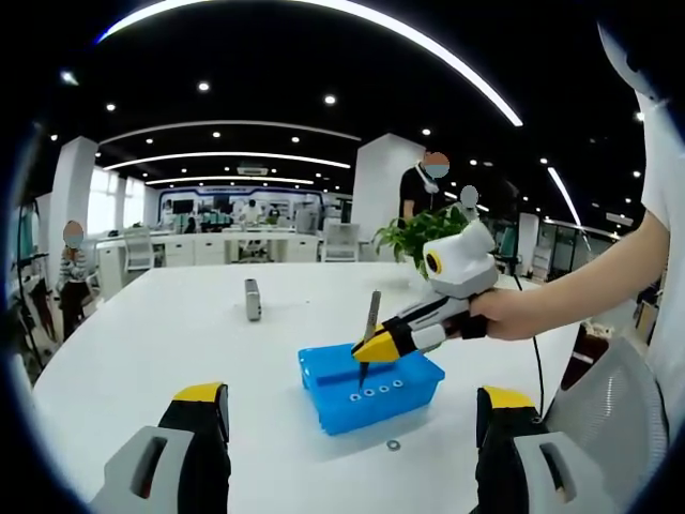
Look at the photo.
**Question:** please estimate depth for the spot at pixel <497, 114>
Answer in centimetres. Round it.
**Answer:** 185 cm

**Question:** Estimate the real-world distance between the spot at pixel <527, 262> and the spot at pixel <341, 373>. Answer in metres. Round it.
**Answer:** 6.13 m

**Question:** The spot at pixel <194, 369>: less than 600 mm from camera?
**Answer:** yep

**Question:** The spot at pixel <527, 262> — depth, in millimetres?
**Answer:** 4538 mm

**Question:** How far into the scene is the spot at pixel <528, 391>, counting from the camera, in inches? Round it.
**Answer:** 10 in

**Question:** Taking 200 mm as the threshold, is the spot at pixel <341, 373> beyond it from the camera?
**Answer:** yep

